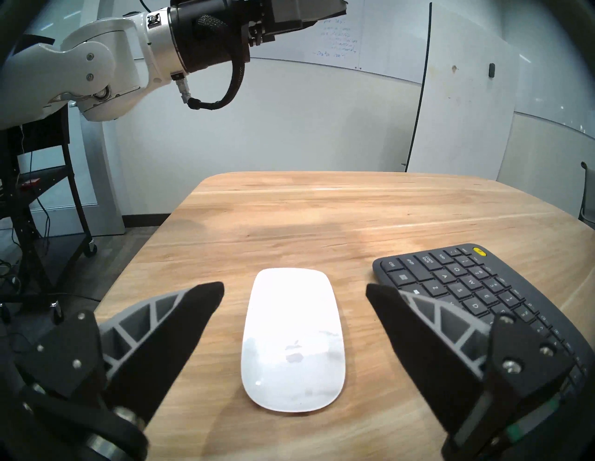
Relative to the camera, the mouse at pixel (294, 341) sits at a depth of 12.6 cm.
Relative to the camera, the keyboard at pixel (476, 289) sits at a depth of 16.3 cm.
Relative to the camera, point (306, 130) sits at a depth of 173.7 cm.
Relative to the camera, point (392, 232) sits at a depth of 28.5 cm.
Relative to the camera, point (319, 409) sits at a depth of 10.3 cm.
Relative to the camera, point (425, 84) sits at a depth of 149.1 cm.
